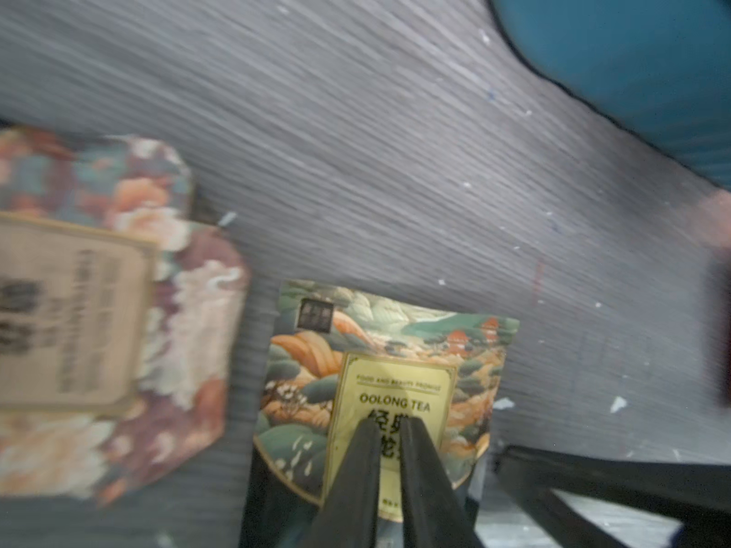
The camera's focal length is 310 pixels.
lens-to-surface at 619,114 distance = 12.0 cm
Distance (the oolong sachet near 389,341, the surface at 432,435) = 3.4 cm
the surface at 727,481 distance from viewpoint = 8.3 cm
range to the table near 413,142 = 9.6 cm
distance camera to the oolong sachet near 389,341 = 9.3 cm
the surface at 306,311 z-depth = 8.7 cm
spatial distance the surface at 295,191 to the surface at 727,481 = 14.4 cm
